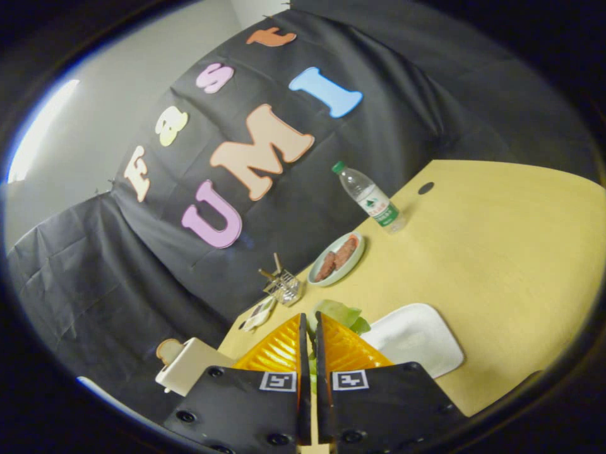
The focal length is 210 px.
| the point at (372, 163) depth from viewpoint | 76.7 cm. |
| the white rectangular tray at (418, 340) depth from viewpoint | 18.7 cm. |
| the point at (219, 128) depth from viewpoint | 82.9 cm. |
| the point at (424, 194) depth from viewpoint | 53.9 cm. |
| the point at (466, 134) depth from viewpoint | 58.8 cm. |
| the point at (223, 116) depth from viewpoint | 80.8 cm. |
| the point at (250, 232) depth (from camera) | 96.0 cm. |
